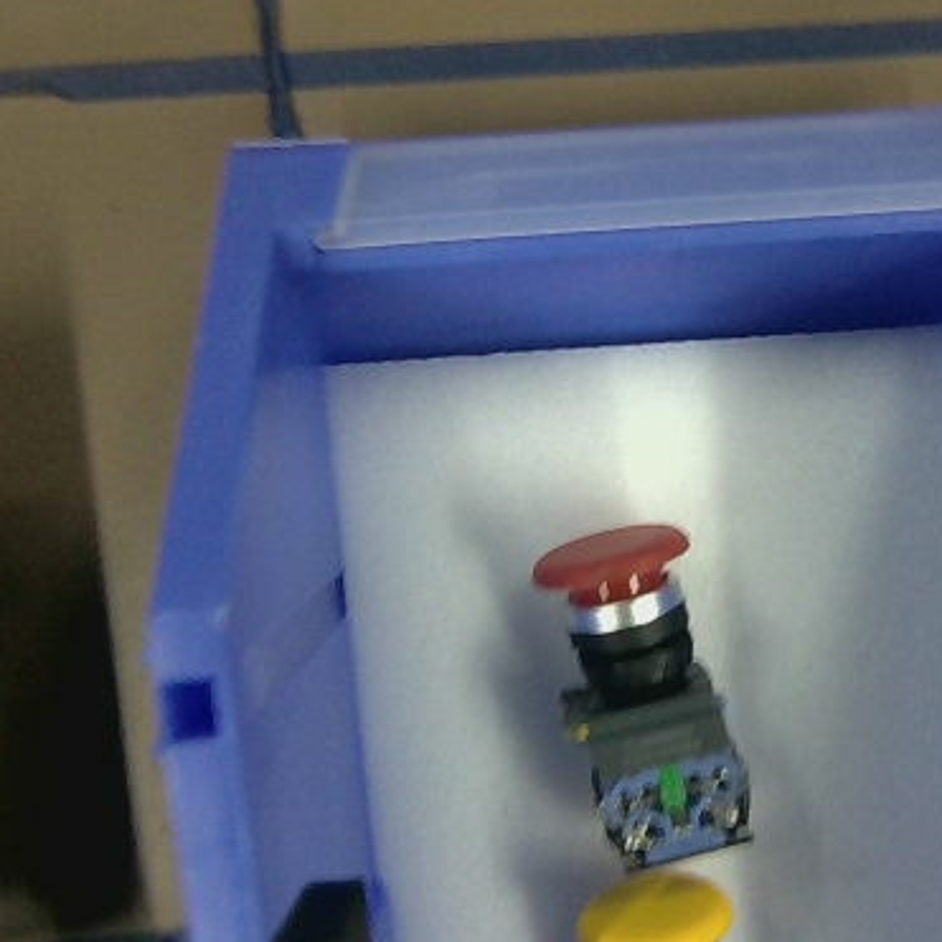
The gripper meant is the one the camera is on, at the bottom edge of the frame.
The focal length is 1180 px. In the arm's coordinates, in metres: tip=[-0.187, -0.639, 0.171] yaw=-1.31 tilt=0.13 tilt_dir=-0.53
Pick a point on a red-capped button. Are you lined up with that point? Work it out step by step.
Red-capped button: at (610, 567)
Going straight down, the gripper lands at: (647, 735)
Error right in the image ≈ -0.007 m
Error up in the image ≈ 0.039 m
Image right, in the arm's axes = (cos(yaw), sin(yaw)) = (cos(-1.31), sin(-1.31)) = (0.258, -0.966)
Image up, in the arm's axes = (-sin(yaw), cos(yaw)) = (0.966, 0.258)
Move = error right * image right + error up * image up = -0.007 * (0.258, -0.966) + 0.039 * (0.966, 0.258) = (0.036, 0.017) m
New position = tip + move = (-0.187, -0.639) + (0.036, 0.017) = (-0.151, -0.622) m
Length of the move = sqrt(0.036^2 + 0.017^2) = 0.040 m
Lined up (within 0.02 m)? 0.040 >= 0.02, so no
